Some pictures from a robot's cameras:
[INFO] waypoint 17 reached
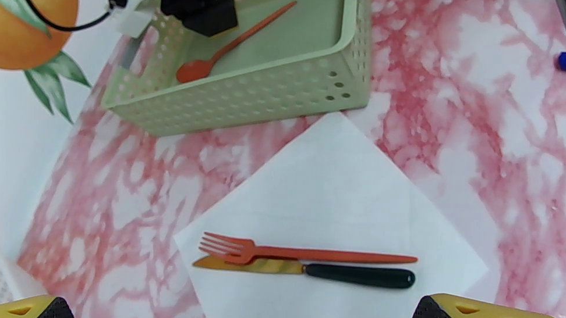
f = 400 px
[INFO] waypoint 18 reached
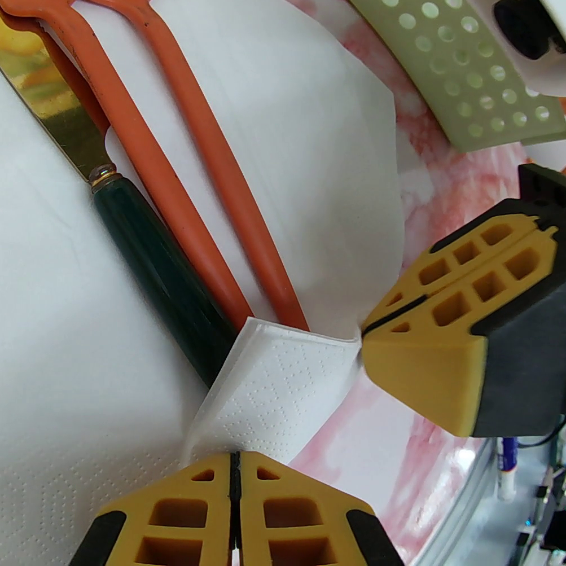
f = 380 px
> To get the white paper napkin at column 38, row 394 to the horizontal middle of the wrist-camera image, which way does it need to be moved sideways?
right
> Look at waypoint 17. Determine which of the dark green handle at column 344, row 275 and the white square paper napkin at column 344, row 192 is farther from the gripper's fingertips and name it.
the white square paper napkin
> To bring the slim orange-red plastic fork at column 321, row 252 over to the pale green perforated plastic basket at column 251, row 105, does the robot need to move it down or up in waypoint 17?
up
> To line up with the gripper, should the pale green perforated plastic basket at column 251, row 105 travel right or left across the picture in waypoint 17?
left
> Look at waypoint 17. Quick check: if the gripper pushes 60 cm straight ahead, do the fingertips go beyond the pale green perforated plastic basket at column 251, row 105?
yes
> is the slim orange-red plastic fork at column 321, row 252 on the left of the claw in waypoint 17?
no
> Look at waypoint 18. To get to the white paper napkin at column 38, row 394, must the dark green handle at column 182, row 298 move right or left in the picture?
left
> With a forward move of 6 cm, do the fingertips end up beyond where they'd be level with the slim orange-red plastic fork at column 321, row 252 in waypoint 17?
no
